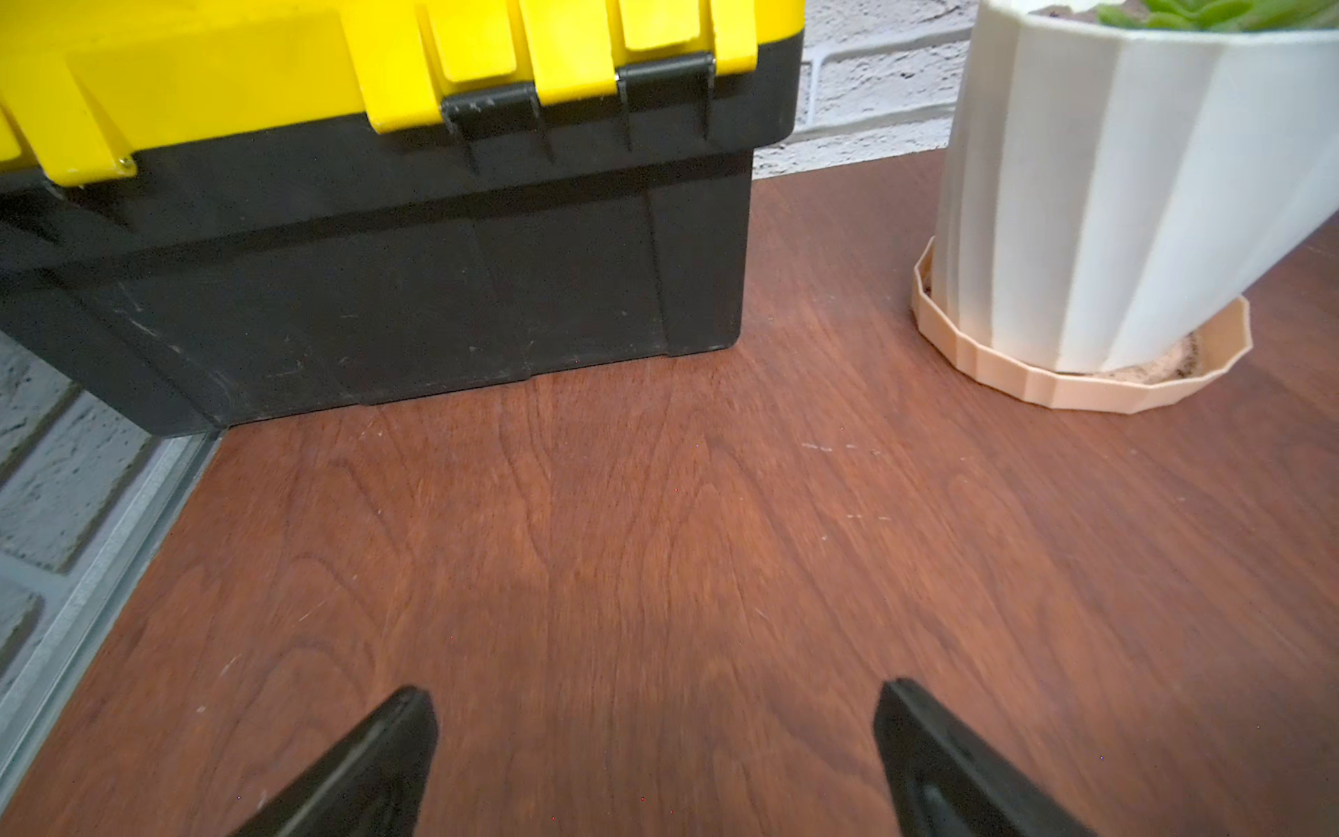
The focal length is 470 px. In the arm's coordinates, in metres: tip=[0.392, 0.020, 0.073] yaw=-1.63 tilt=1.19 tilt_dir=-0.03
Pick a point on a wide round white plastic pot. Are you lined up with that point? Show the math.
Wide round white plastic pot: pixel (1141, 169)
Where the gripper would land if lowered straight down: (677, 760)
Offset right in the picture ~ 0.155 m
Offset up in the picture ~ 0.128 m
Picture right, in the arm's axes = (cos(yaw), sin(yaw)) = (cos(-1.63), sin(-1.63)) = (-0.059, -0.998)
Picture up, in the arm's axes = (-sin(yaw), cos(yaw)) = (0.998, -0.059)
Move = offset right * picture right + offset up * picture up = 0.155 * (-0.059, -0.998) + 0.128 * (0.998, -0.059) = (0.119, -0.162) m
Goal = tip + move = (0.392, 0.020) + (0.119, -0.162) = (0.511, -0.142) m
Length of the move = sqrt(0.119**2 + (-0.162)**2) = 0.201 m
Lined up (within 0.02 m)? 0.201 >= 0.02, so no
